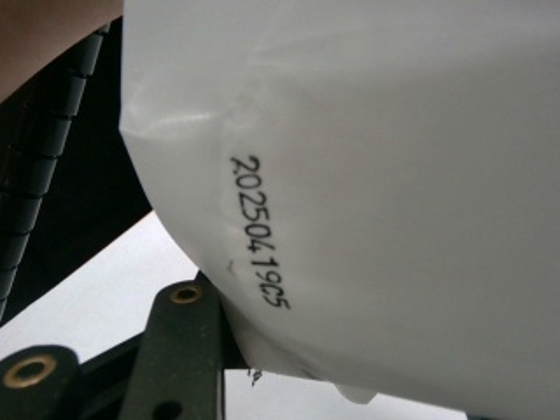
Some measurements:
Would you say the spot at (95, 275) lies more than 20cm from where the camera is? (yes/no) yes
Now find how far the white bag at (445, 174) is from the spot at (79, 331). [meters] 0.348
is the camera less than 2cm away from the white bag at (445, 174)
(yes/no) no
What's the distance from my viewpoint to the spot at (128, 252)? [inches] 15.8
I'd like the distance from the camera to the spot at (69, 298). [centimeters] 37.1
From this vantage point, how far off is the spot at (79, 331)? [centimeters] 32.2
